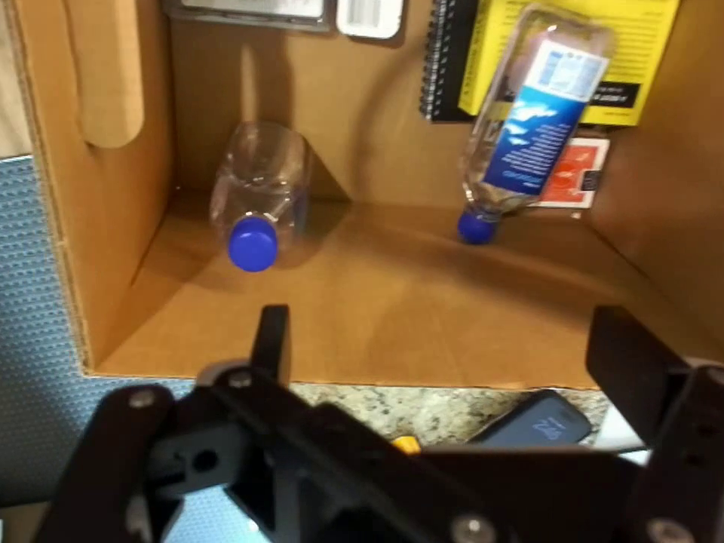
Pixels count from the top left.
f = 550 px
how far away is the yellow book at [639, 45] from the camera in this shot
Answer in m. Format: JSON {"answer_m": 0.422}
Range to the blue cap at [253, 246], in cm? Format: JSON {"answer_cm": 33.3}
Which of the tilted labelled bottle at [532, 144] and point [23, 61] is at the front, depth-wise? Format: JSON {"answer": "point [23, 61]"}
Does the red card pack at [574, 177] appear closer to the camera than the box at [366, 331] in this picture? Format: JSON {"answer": false}
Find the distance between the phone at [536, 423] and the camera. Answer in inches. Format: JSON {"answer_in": 20.3}
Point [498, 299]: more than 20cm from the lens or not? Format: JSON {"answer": true}
